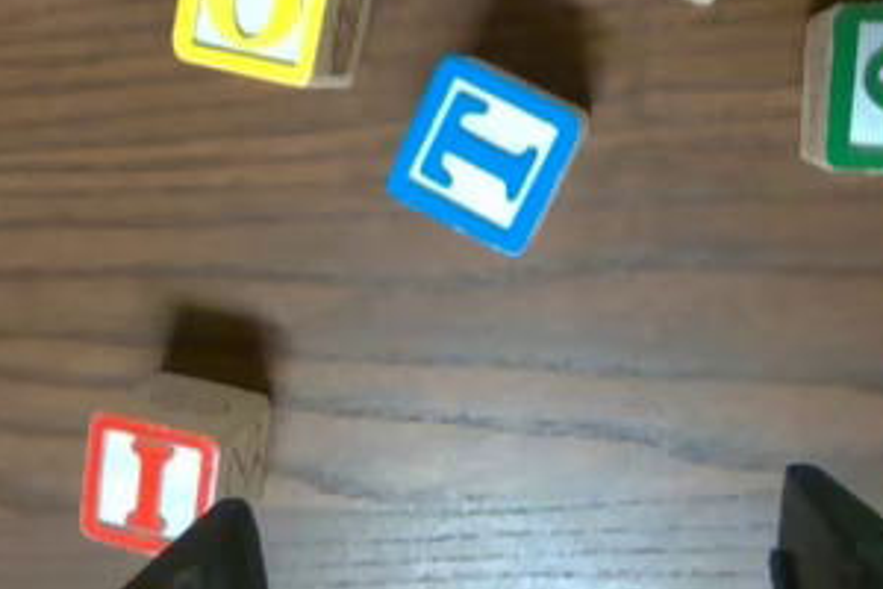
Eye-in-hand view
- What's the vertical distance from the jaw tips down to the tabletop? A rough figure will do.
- ~124 mm
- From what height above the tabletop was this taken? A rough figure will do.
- ~212 mm
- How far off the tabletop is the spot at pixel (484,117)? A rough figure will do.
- ~31 mm
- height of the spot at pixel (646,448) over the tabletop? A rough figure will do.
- ~0 mm
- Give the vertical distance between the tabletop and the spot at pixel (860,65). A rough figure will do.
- ~31 mm
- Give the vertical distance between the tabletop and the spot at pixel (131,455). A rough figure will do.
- ~31 mm
